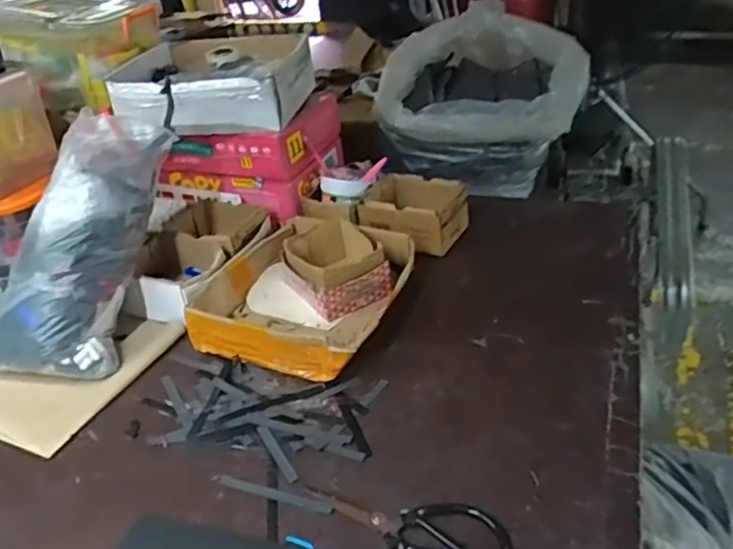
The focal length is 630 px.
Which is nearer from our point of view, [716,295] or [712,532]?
[712,532]

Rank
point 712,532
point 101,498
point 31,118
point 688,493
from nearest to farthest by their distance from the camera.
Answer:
point 101,498, point 31,118, point 712,532, point 688,493

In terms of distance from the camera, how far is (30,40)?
3.846 feet

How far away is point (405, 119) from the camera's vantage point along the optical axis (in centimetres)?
126.8

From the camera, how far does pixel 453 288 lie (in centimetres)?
98.7

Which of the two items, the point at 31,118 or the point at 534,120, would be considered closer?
the point at 31,118

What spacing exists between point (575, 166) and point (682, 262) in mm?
451

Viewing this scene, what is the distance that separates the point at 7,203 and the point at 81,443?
18.95 inches

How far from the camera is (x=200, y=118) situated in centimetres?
106.2

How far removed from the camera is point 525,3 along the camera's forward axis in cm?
207.4

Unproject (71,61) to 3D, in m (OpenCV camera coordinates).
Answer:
(-0.560, -0.404, 1.188)

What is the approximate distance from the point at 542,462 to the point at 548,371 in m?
0.149

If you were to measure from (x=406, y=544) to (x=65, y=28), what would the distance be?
3.512ft

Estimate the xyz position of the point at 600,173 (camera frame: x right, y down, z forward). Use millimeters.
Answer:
(611, -263, 1634)

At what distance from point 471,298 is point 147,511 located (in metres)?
0.533

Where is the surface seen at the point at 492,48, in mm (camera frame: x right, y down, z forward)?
(326, -585, 1619)

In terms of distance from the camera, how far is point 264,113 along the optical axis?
1.048 m

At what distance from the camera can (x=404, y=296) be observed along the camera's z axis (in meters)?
0.958

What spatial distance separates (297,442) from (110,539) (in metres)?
0.222

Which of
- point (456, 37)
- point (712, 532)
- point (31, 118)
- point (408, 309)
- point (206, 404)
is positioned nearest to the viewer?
point (206, 404)

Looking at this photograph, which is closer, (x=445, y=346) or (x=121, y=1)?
(x=445, y=346)

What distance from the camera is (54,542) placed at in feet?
2.207

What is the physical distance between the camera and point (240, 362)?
0.885 metres
